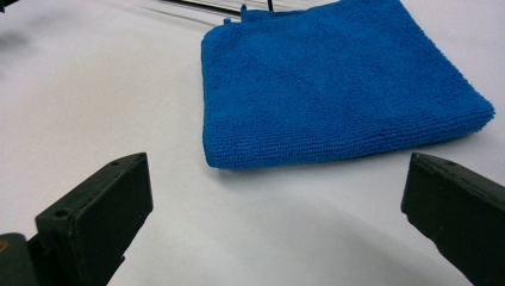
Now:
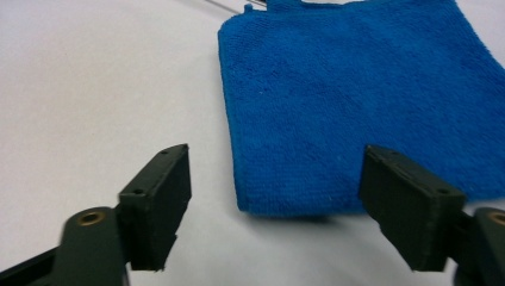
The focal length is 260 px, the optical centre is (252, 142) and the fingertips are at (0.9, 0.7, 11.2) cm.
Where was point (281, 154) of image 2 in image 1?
[239, 120]
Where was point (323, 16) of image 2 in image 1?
[287, 20]
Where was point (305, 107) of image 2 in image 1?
[267, 89]
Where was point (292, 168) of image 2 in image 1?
[247, 129]
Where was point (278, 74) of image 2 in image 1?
[247, 67]
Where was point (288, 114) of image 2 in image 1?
[251, 94]
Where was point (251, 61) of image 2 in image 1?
[227, 60]
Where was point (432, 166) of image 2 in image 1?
[363, 120]
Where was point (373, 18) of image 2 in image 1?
[329, 17]
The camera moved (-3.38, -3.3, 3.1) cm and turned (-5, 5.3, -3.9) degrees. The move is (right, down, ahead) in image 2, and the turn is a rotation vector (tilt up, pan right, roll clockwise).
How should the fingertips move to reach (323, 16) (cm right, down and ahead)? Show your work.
Match in image 1: (287, 20)
Lens distortion: small
Without the rotation = (287, 20) rotated by (5, -5.3, 3.9) degrees = (273, -6)
Disparity in x = 273 - 323 = -50 px
Pixels from centre = 273 - 252 = 21 px
Depth = (focal length * move right - pixels from centre * move ahead) / disparity = (260 * (-3.38) - 21 * 3.1) / (-50) = (-878.8 - 65.1) / (-50) = -943.9 / (-50) = 18.9 cm
Right of the camera = (x - centre x) * depth / focal length = (323 - 252) * 18.9 / 260 = 5.2 cm
Down from the camera = (y - centre y) * depth / focal length = (16 - 142) * 18.9 / 260 = -9.2 cm
Offset = (right, down, depth) - fingertips = (5.2, -9.2, 18.9) - (0.9, 0.7, 11.2) = (4.3, -9.9, 7.7) cm
Is that point where the fingertips would close? no
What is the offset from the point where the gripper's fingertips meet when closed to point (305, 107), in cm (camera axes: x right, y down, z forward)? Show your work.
Match in image 1: (267, 89)
Lens distortion: small
Without the rotation = (267, 89) rotated by (5, -5.3, 3.9) degrees = (247, 65)
Disparity in x = 247 - 305 = -58 px
Pixels from centre = 247 - 252 = -5 px
Depth = (focal length * move right - pixels from centre * move ahead) / disparity = (260 * (-3.38) - (-5) * 3.1) / (-58) = (-878.8 - (-15.5)) / (-58) = -863.3 / (-58) = 14.9 cm
Right of the camera = (x - centre x) * depth / focal length = (305 - 252) * 14.9 / 260 = 3.0 cm
Down from the camera = (y - centre y) * depth / focal length = (107 - 142) * 14.9 / 260 = -2.0 cm
Offset = (right, down, depth) - fingertips = (3.0, -2.0, 14.9) - (0.9, 0.7, 11.2) = (2.1, -2.7, 3.7) cm
Is that point where the fingertips would close? no
